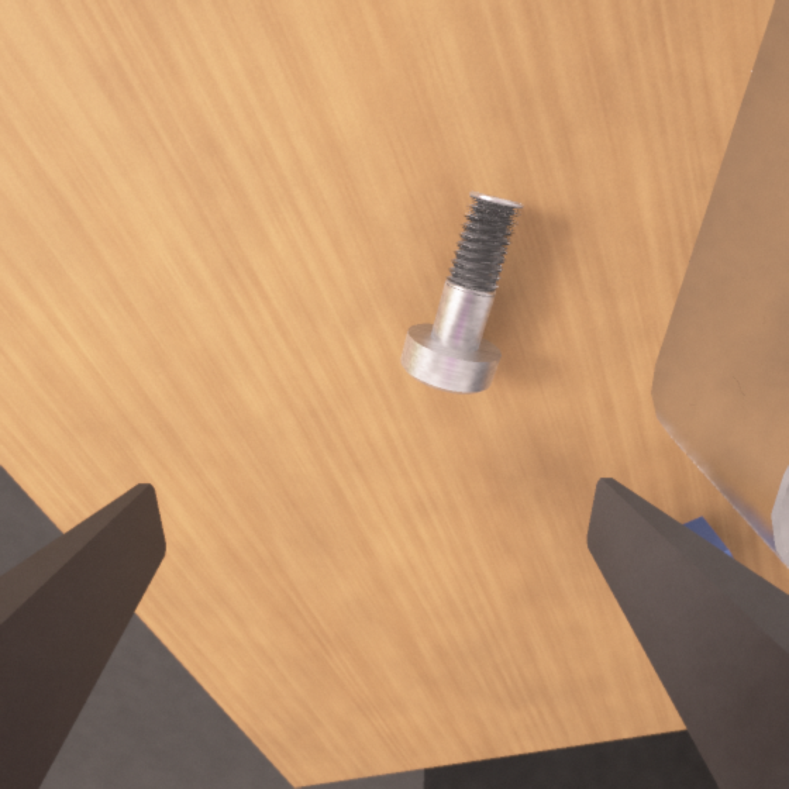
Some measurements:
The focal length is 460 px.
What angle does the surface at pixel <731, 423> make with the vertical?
0 deg

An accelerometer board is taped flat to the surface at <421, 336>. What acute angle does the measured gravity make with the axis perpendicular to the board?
90 deg

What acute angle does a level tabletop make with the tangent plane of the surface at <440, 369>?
14 deg

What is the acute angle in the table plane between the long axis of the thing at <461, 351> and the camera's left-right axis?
77 deg

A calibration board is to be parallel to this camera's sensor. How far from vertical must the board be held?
64 deg

